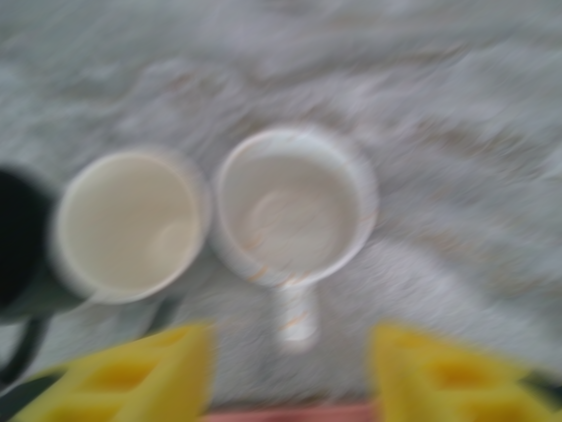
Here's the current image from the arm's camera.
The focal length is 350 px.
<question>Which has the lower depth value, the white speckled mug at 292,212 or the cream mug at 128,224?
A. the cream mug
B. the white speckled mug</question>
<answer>A.</answer>
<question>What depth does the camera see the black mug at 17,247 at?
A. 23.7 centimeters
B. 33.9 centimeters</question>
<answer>A.</answer>
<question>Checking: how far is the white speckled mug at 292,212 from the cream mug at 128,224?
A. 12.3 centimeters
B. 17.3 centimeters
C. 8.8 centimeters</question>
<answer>A.</answer>
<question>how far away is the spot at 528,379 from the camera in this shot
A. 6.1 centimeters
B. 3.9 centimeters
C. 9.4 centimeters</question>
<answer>A.</answer>
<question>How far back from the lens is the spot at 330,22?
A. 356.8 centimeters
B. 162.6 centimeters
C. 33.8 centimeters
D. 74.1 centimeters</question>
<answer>C.</answer>
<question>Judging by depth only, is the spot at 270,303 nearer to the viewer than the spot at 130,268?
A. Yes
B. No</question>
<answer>B.</answer>
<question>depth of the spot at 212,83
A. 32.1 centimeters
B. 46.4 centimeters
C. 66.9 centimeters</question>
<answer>A.</answer>
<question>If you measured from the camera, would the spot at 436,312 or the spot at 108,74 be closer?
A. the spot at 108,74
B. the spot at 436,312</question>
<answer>B.</answer>
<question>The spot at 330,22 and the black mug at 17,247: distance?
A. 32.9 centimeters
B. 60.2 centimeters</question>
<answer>A.</answer>
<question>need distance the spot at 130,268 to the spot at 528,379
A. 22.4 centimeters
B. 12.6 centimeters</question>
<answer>A.</answer>
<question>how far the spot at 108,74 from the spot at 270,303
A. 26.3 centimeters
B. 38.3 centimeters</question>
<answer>A.</answer>
